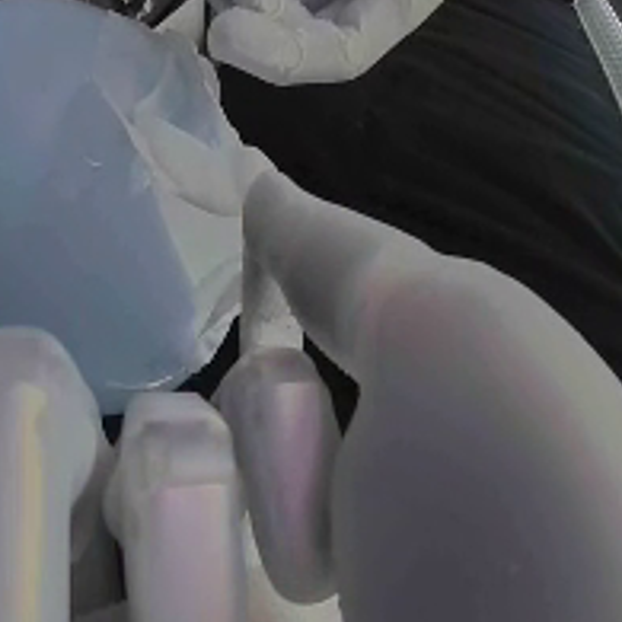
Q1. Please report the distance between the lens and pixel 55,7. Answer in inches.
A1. Roughly 6.3 inches

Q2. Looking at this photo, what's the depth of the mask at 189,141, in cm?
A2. Roughly 19.2 centimetres

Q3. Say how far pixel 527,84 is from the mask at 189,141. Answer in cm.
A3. Roughly 174.1 centimetres

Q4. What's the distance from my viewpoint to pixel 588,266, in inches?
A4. Roughly 46.0 inches

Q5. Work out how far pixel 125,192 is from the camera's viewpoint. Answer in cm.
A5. Roughly 16.7 centimetres

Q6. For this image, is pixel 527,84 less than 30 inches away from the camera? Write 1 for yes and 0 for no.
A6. 0

